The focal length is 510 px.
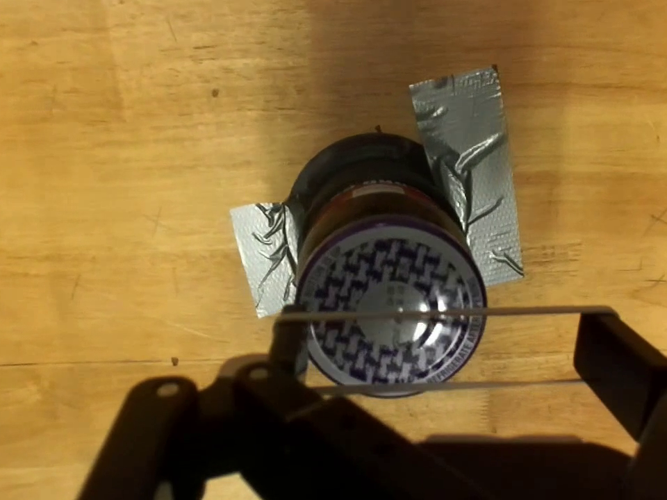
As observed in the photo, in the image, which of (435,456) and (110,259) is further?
(110,259)

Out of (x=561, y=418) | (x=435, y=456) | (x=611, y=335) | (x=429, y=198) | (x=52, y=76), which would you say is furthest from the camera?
(x=561, y=418)

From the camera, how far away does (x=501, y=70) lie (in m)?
0.27

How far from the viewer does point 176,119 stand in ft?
0.95

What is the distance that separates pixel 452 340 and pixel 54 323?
26.4cm

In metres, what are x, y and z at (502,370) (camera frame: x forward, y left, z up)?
(0.327, -0.110, -0.078)

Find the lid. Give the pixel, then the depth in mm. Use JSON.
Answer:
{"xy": [394, 274], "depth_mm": 171}

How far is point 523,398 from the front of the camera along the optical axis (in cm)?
33.2

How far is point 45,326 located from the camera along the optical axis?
32.7cm

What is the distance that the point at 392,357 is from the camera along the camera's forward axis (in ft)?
0.59

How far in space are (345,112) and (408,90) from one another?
3.6cm

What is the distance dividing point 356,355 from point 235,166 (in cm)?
15.8

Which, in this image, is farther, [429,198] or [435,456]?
[429,198]

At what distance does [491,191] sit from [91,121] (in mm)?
231

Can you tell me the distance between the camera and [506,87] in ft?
0.91

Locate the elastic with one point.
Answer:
[526, 310]

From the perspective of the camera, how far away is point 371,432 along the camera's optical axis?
88 mm

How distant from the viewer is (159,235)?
308mm

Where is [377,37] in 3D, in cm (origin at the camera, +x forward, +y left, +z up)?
(27.2, -2.4, 11.3)
